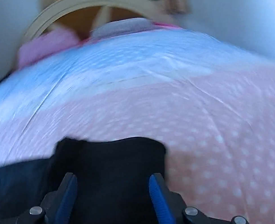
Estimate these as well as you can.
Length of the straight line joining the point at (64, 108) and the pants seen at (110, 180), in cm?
It comes to 28.1cm.
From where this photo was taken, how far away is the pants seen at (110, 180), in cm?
Around 18.1cm.
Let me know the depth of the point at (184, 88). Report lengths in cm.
37.1cm from the camera.
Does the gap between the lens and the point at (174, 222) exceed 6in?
No
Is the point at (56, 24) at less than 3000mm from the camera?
Yes
